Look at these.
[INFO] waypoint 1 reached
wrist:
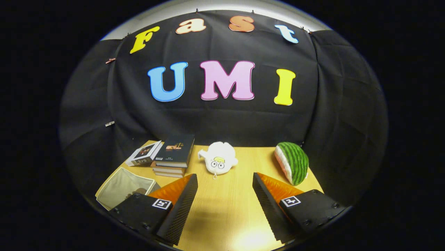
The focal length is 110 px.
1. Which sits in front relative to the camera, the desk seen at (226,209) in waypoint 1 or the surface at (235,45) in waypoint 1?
The desk seen at (226,209) in waypoint 1
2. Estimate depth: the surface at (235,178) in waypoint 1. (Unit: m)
About 0.493 m
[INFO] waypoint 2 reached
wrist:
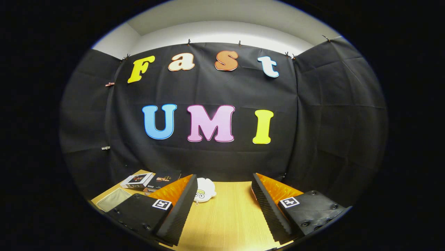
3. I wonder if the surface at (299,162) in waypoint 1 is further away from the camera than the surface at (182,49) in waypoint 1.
No
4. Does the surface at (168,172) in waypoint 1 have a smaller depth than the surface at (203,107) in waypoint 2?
Yes
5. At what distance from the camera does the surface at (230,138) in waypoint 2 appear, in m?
About 0.881 m
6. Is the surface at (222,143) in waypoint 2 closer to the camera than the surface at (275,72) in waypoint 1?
No
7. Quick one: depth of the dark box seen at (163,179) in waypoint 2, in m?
About 0.555 m
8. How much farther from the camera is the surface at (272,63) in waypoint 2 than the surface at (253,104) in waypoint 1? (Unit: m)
0.132 m
